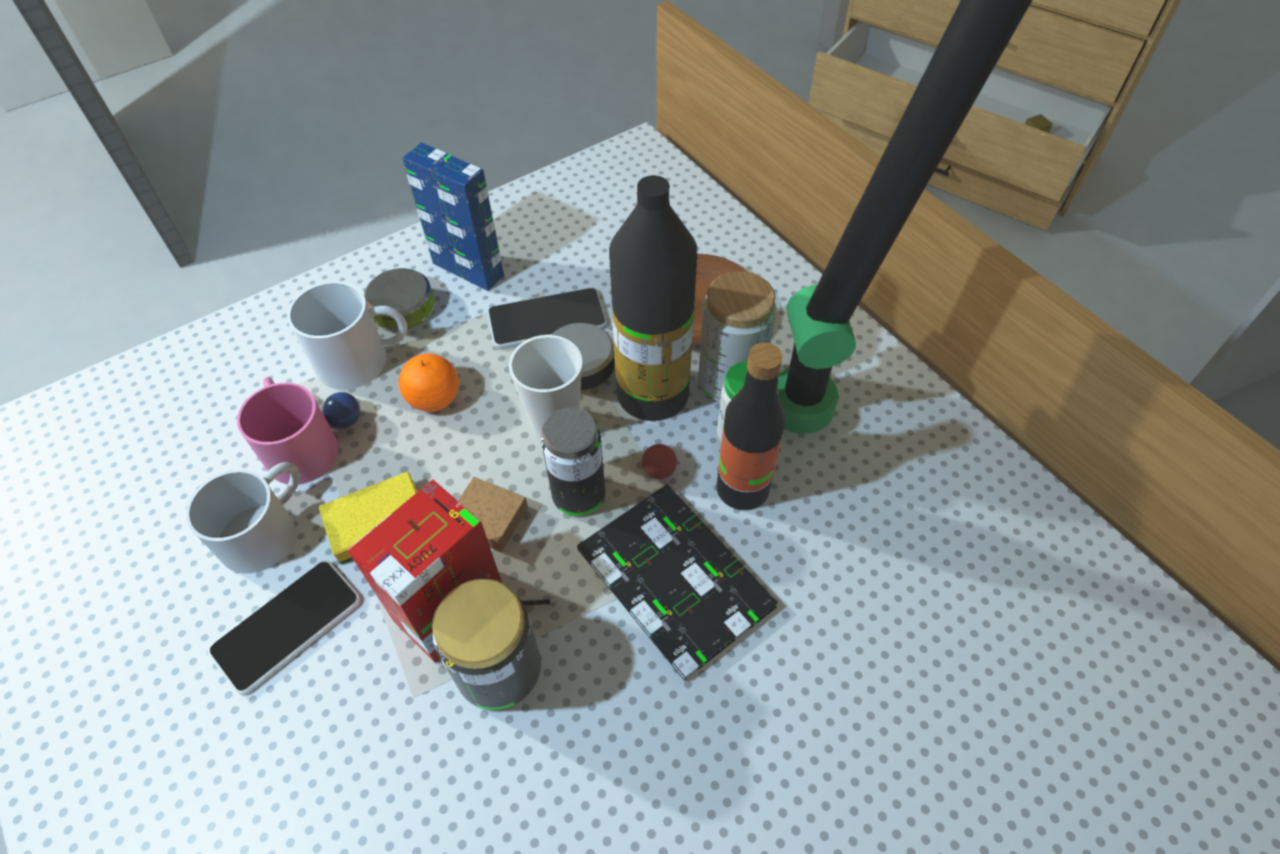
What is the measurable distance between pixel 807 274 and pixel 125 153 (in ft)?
5.30

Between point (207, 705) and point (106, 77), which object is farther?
point (106, 77)

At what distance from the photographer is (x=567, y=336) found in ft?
3.40

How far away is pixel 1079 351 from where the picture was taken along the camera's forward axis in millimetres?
878

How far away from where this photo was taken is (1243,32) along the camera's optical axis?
271.8 cm

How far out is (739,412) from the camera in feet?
2.68

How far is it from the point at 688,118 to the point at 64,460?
0.94 metres

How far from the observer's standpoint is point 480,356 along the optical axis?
1067 millimetres

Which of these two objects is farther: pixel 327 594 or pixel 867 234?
pixel 327 594

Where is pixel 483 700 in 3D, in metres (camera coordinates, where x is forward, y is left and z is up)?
(0.787, 0.145, -0.253)

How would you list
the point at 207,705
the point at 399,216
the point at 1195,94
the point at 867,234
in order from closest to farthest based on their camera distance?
the point at 867,234 → the point at 207,705 → the point at 399,216 → the point at 1195,94

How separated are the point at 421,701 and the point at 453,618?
0.458 ft

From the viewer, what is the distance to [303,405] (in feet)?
3.19

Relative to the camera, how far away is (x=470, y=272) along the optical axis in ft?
3.68

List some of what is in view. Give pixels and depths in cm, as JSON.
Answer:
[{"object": "mug", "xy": [348, 347], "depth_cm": 98.6}, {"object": "box", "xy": [423, 559], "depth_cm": 73.0}]

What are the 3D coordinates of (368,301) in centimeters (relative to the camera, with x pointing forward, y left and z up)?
(107.6, 34.3, 15.9)

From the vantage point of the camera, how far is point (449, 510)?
2.484 ft

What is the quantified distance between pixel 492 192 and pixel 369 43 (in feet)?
6.09
